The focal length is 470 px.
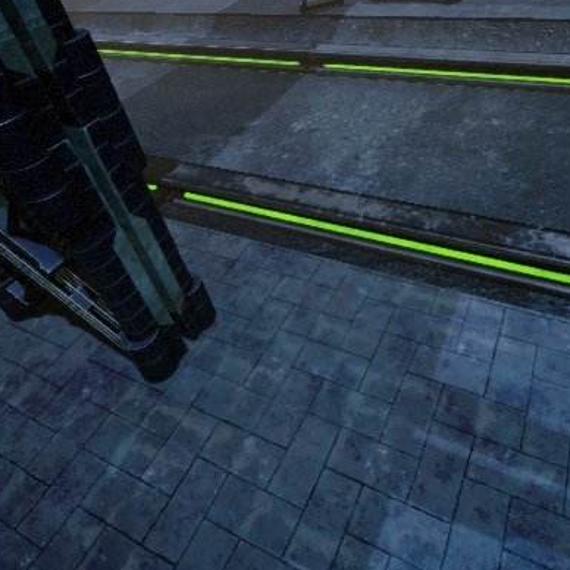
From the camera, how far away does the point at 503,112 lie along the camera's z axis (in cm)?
1031

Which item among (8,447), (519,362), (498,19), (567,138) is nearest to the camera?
(519,362)

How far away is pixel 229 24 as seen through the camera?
1602cm

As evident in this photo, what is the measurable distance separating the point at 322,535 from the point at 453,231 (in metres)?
4.57

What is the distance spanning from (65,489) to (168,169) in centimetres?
641

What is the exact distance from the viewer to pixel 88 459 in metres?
5.49

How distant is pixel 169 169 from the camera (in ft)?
32.5

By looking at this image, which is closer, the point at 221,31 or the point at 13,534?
the point at 13,534

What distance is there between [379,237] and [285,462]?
4.29 metres

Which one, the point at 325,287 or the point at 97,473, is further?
the point at 325,287

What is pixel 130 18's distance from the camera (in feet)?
60.1

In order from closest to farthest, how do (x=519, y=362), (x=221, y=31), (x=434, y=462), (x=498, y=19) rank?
(x=434, y=462)
(x=519, y=362)
(x=498, y=19)
(x=221, y=31)

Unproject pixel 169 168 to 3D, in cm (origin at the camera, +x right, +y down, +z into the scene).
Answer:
(-239, -252, 996)

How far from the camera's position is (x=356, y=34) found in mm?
13764

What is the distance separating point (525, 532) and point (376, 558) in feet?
4.15

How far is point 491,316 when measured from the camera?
5519mm

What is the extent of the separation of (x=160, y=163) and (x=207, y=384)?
6.03m

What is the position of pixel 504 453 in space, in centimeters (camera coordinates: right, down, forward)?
(210, 156, 454)

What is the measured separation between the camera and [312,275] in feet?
21.5

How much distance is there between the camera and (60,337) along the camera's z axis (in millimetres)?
6772

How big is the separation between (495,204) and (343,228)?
2913mm

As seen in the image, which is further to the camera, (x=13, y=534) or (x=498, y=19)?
(x=498, y=19)

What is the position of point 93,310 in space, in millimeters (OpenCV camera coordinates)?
(-2128, 235, 5663)
